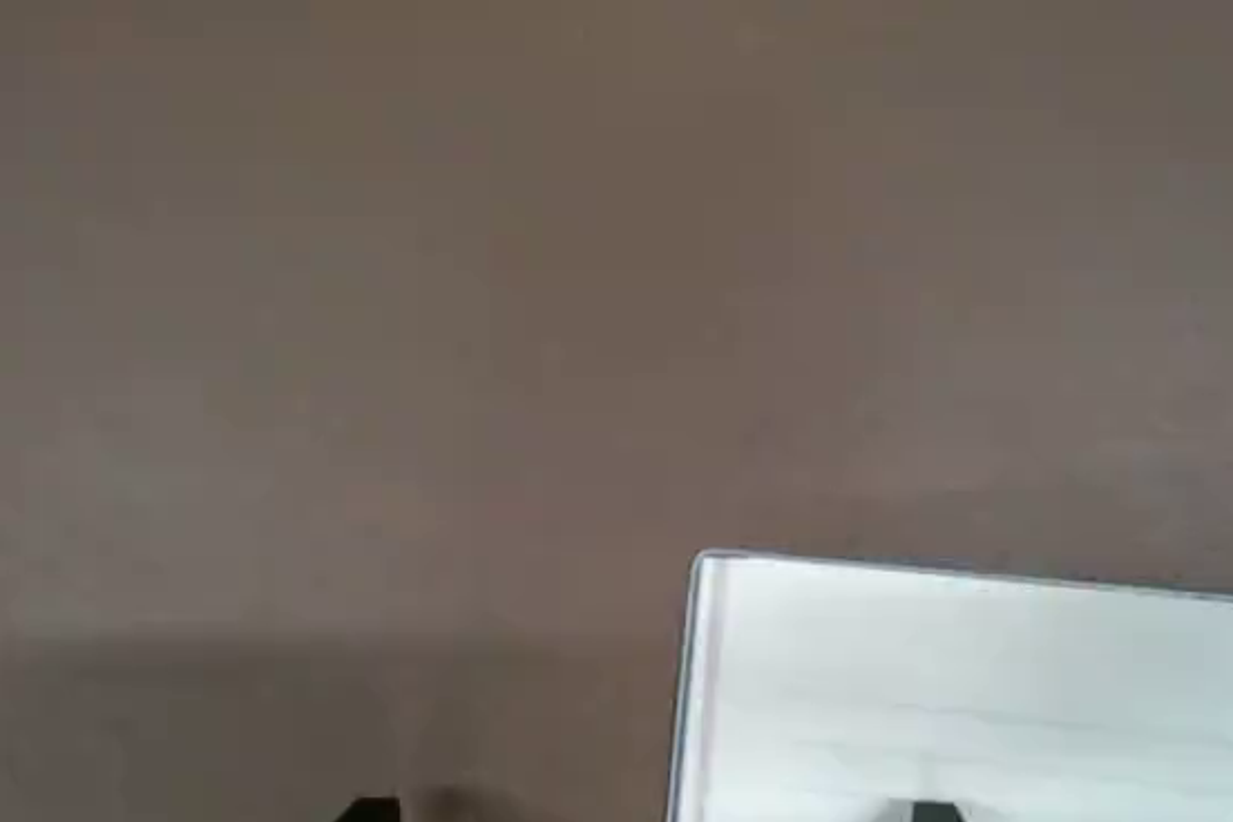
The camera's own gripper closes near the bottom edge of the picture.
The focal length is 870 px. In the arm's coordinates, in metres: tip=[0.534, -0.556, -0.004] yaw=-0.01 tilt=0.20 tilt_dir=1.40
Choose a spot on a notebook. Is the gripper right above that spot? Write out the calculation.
Notebook: at (1178, 767)
Where the gripper would land: (661, 813)
Offset right in the picture ≈ 0.088 m
Offset up in the picture ≈ 0.010 m
Picture right, in the arm's axes = (cos(yaw), sin(yaw)) = (cos(-0.01), sin(-0.01)) = (1.000, -0.010)
Picture up, in the arm's axes = (-sin(yaw), cos(yaw)) = (0.010, 1.000)
Move = offset right * picture right + offset up * picture up = 0.088 * (1.000, -0.010) + 0.010 * (0.010, 1.000) = (0.088, 0.009) m
New position = tip + move = (0.534, -0.556) + (0.088, 0.009) = (0.622, -0.547) m
Length of the move = sqrt(0.088^2 + 0.009^2) = 0.088 m
Lined up (within 0.02 m)? 0.088 >= 0.02, so no
